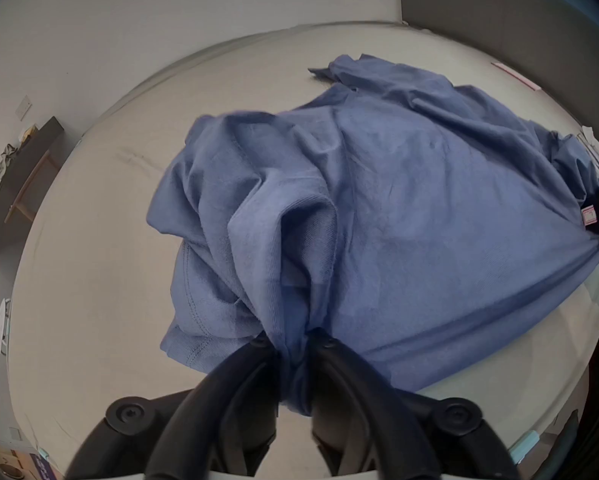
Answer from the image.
the point at (336, 100) z distance from camera (inches): 8.7
the point at (415, 70) z distance from camera (inches): 8.9
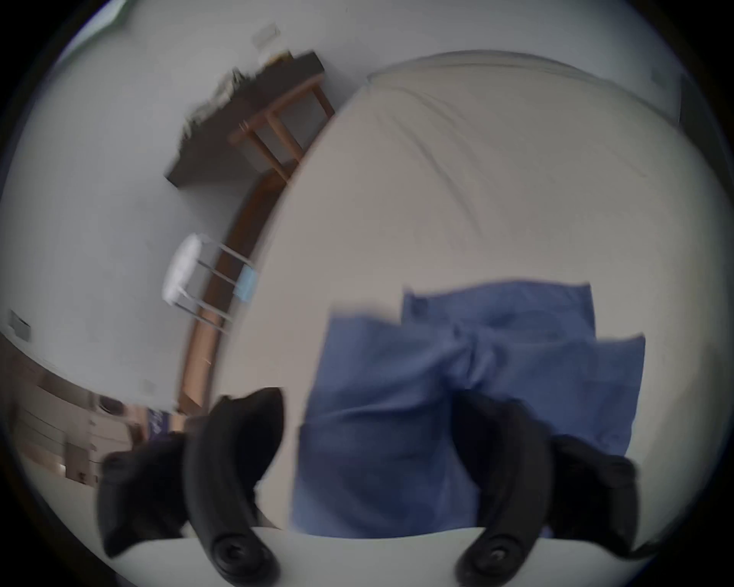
the point at (193, 292) z distance from camera (inches): 46.1
the point at (259, 188) z distance from camera (inches): 59.3
